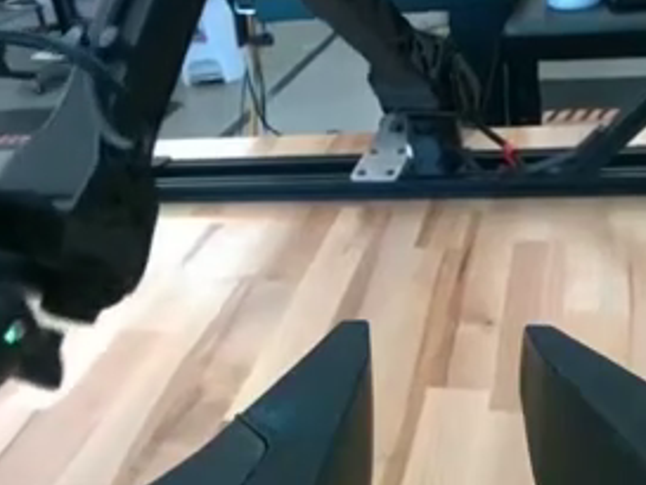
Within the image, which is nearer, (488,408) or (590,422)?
(590,422)

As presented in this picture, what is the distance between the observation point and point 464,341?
1.804ft

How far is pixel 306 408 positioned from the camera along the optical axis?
0.078m

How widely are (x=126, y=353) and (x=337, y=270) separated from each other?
0.185 metres

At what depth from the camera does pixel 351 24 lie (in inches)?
22.81

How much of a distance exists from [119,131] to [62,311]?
8.8 cm

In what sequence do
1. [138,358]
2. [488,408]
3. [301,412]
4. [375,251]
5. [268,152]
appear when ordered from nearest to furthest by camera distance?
1. [301,412]
2. [488,408]
3. [138,358]
4. [375,251]
5. [268,152]

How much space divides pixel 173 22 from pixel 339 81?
3.288m

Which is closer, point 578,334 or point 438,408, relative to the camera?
point 438,408

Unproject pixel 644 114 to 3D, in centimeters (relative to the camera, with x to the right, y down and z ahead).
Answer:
(28.6, -11.4, 65.9)

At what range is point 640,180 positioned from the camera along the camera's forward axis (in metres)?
0.691

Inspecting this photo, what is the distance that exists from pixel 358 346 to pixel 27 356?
27.6 centimetres

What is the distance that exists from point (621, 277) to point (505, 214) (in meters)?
0.148

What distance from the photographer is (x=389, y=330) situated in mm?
581

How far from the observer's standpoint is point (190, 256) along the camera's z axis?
0.732 metres

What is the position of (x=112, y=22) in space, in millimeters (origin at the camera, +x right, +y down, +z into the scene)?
(-107, -113, 399)

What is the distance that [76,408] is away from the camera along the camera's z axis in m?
0.561

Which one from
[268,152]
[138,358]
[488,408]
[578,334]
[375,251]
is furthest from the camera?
[268,152]

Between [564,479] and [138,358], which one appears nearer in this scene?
[564,479]

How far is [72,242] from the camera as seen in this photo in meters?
0.332

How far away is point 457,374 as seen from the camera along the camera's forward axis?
1.707 feet

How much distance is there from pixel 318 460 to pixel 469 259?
1.943 ft

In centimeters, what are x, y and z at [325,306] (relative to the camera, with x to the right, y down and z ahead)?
(0.3, 5.1, 62.1)
